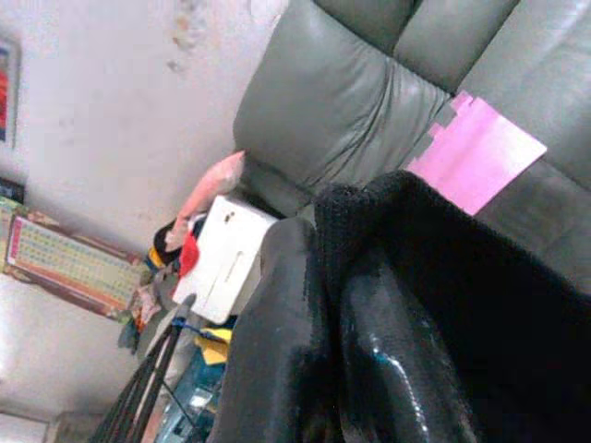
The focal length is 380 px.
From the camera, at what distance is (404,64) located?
3.345ft

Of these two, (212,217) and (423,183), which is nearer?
(423,183)

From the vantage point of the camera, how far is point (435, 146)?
3.061 feet

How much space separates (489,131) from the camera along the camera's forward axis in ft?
2.551

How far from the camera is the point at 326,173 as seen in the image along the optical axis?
119.5 cm

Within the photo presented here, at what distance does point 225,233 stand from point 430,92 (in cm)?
69.9

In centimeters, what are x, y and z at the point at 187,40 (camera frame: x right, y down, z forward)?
(-33.0, -53.1, 108.8)

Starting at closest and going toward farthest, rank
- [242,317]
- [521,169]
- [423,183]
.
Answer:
[242,317], [423,183], [521,169]

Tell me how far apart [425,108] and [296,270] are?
1.065 metres

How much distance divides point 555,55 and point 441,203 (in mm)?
816

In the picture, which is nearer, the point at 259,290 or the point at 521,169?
the point at 259,290

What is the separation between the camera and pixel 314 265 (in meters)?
0.066

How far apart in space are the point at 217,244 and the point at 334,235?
1.062 meters

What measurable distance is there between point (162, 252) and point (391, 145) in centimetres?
80.4

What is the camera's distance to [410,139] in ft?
3.491

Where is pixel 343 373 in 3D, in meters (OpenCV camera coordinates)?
(0.007, 0.026, 0.062)

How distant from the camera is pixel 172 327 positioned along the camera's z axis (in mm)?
812

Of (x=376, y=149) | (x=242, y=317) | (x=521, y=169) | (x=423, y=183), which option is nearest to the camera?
(x=242, y=317)

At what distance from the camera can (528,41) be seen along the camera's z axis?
0.758 metres

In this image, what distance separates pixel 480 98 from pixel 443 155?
5.88 inches

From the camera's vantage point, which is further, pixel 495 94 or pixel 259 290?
pixel 495 94

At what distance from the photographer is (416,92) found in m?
1.014

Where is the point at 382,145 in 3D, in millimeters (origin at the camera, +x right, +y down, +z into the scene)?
(244, -221, 1095)
